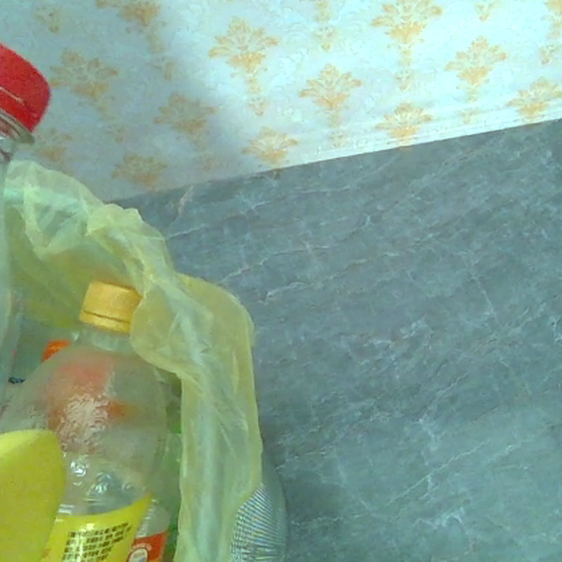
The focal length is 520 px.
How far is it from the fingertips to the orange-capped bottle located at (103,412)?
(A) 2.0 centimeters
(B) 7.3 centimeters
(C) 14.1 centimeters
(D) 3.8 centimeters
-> (C)
